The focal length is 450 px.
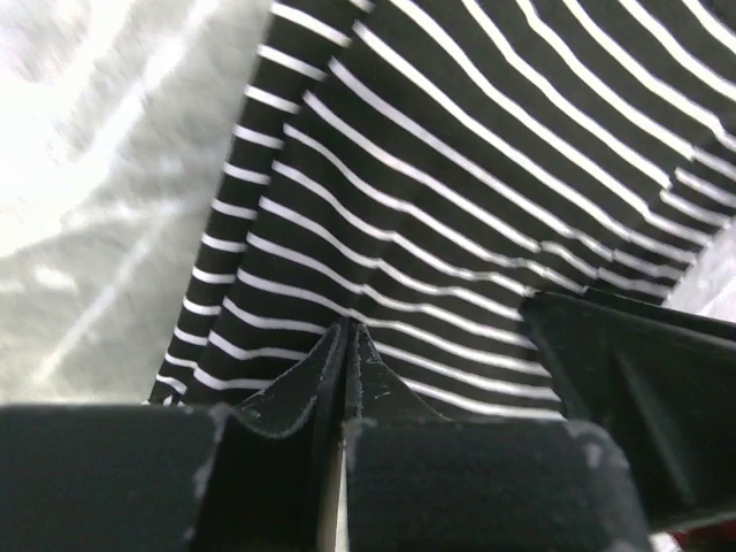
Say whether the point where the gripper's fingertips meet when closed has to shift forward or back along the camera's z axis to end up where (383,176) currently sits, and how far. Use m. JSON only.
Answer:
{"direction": "back", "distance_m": 0.026}

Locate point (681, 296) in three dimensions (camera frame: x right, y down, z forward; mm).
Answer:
(150, 8, 211)

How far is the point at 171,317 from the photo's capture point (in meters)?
0.128

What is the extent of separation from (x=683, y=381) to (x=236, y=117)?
0.142m

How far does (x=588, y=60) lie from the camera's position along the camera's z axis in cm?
13.2

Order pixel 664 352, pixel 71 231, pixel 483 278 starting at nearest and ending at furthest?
1. pixel 71 231
2. pixel 664 352
3. pixel 483 278

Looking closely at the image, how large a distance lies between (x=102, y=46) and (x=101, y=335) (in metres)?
0.072

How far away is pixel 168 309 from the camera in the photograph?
127 mm

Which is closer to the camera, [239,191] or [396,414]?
[396,414]

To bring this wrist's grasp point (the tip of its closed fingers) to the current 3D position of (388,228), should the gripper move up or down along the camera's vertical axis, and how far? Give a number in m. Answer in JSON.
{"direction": "up", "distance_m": 0.032}

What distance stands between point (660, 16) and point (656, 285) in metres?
0.110

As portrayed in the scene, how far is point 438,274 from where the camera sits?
0.489ft

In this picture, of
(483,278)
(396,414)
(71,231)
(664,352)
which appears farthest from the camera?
(483,278)

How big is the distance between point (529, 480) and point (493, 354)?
0.152 metres

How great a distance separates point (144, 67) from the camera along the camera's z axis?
0.324 ft

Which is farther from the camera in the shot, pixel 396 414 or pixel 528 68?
pixel 528 68

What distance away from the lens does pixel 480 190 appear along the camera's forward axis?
0.138m

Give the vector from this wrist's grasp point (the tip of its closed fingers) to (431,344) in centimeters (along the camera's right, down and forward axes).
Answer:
(3.0, 0.6, 1.6)

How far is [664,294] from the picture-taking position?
0.659 ft

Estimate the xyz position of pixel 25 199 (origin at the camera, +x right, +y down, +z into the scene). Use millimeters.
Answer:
(-77, -18, 101)

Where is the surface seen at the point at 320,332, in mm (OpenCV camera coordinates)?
(-15, 17, 144)

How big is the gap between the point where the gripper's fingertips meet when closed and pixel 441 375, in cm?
4.7

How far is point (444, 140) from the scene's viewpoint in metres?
0.126

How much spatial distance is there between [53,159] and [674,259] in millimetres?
222

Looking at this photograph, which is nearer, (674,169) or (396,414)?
(396,414)

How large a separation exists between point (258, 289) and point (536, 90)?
0.324 feet

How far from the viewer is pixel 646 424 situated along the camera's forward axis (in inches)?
5.04
